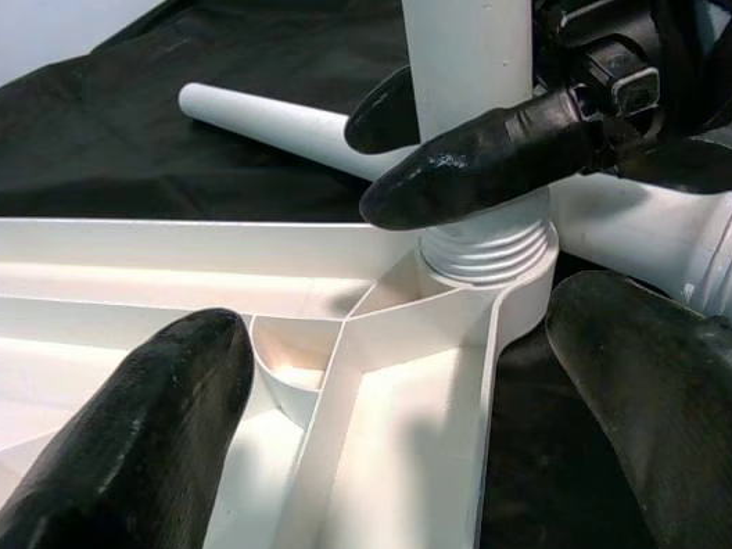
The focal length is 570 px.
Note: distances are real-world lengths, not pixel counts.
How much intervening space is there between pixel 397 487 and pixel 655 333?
0.390ft

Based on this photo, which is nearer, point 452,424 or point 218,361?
point 218,361

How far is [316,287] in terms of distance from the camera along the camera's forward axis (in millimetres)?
248

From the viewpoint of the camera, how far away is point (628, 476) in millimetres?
87

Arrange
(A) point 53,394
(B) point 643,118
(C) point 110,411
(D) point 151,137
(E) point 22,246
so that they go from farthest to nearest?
(D) point 151,137
(E) point 22,246
(A) point 53,394
(B) point 643,118
(C) point 110,411

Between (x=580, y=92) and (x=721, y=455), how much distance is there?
0.119 metres

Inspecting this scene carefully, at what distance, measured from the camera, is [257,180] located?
0.326m

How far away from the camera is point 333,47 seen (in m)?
0.419

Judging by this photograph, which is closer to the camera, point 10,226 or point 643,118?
point 643,118

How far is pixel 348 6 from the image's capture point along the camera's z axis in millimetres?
459

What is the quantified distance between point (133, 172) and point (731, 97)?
0.314 meters

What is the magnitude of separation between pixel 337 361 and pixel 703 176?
8.09 inches

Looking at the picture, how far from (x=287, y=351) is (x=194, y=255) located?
7.8 cm

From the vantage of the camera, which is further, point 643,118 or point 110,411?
point 643,118

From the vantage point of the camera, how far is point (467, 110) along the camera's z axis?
6.46 inches

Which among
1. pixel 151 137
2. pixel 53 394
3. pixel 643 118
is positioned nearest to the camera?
pixel 643 118

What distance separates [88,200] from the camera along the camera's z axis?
1.092 feet

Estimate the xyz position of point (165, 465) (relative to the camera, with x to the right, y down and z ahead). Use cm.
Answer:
(-2.3, 2.2, 6.5)

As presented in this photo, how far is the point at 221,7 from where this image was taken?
0.494 metres

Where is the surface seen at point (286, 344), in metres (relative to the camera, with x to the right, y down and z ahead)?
(-0.030, 0.026, 0.212)

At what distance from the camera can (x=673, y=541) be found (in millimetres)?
74

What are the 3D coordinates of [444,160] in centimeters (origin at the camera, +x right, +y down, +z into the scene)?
(2.2, -3.3, 16.1)

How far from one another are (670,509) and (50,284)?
288 mm
